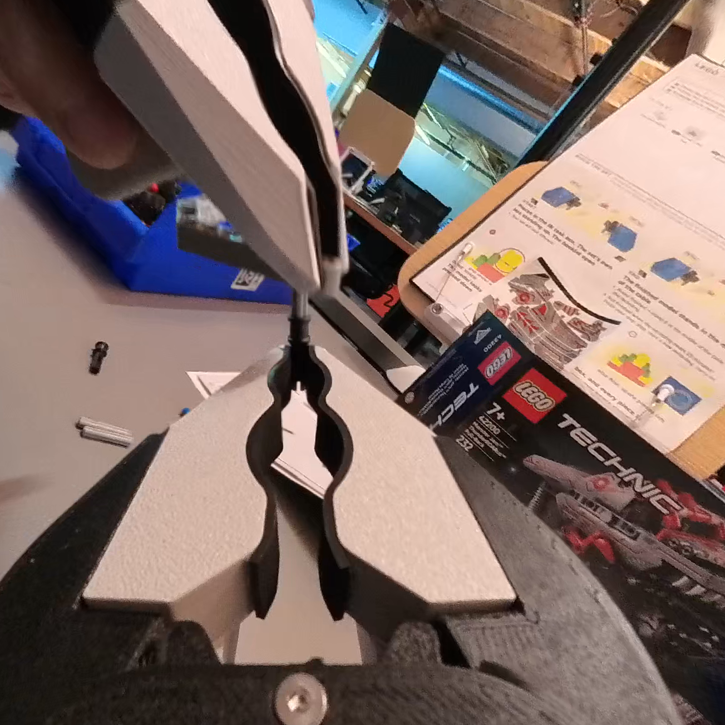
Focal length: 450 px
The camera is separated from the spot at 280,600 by 20 cm.
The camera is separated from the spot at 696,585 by 32 cm.
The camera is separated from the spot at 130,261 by 30 cm.
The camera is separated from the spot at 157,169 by 10 cm.
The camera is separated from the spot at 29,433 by 18 cm.
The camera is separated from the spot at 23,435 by 17 cm.
